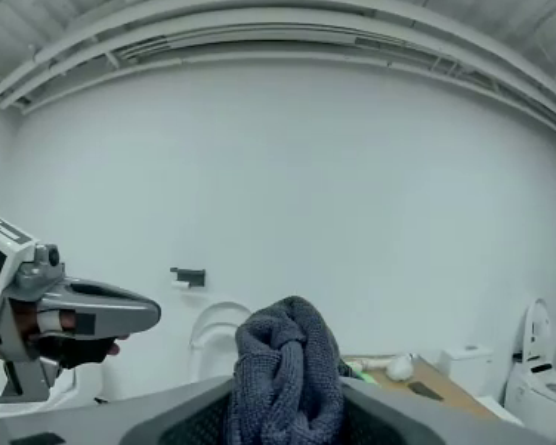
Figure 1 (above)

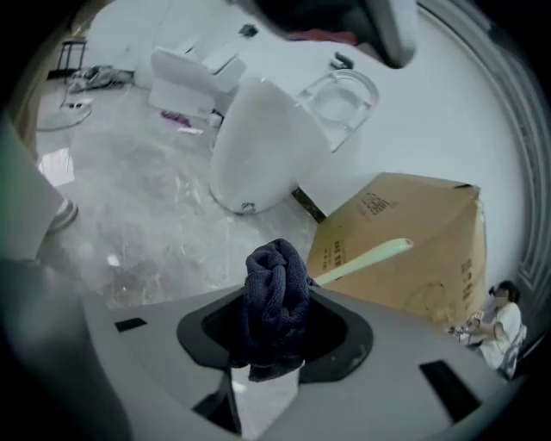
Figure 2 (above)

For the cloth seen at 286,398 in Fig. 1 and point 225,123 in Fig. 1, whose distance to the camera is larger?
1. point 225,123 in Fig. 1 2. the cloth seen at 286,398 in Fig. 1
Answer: 1
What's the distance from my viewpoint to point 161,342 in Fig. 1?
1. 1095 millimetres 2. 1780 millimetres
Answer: 1
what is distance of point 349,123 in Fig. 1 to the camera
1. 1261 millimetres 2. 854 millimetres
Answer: 1
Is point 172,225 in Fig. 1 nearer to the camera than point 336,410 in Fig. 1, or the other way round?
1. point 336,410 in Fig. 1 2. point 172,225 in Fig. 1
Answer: 1
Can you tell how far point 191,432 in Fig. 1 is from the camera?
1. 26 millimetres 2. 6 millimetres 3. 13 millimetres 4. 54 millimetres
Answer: 4
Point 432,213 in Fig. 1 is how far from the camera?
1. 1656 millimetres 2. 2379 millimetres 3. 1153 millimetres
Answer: 3
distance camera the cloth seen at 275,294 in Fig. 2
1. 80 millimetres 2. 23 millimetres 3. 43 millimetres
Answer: 1
